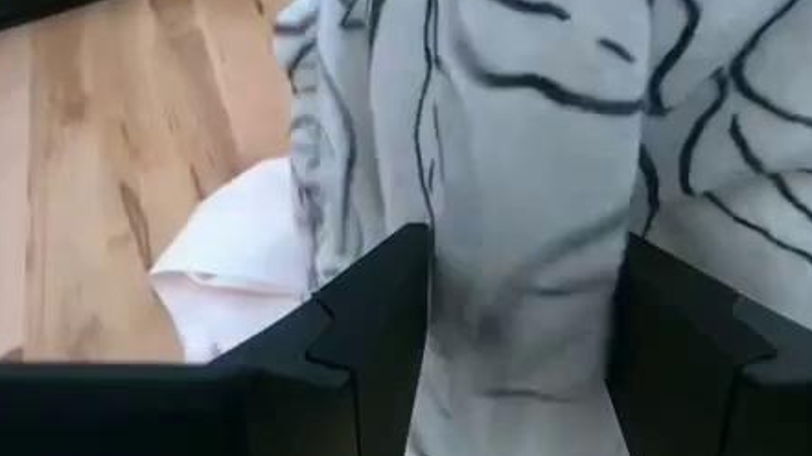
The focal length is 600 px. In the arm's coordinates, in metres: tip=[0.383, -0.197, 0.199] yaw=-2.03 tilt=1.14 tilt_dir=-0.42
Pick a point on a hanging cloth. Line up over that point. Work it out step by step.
Hanging cloth: pixel (564, 26)
Where the gripper would land: (513, 245)
Gap right in the picture ≈ 0.008 m
Gap up in the picture ≈ 0.000 m
Picture right, in the arm's axes = (cos(yaw), sin(yaw)) = (cos(-2.03), sin(-2.03)) = (-0.443, -0.896)
Picture up, in the arm's axes = (-sin(yaw), cos(yaw)) = (0.896, -0.443)
Move = gap right × picture right + gap up × picture up = 0.008 × (-0.443, -0.896) + 0.000 × (0.896, -0.443) = (-0.004, -0.007) m
Target = tip + move = (0.383, -0.197) + (-0.004, -0.007) = (0.379, -0.204) m
Length of the move = √((-0.004)² + (-0.007)²) = 0.008 m
Lined up before moving (within 0.02 m)? 0.008 < 0.02, so yes
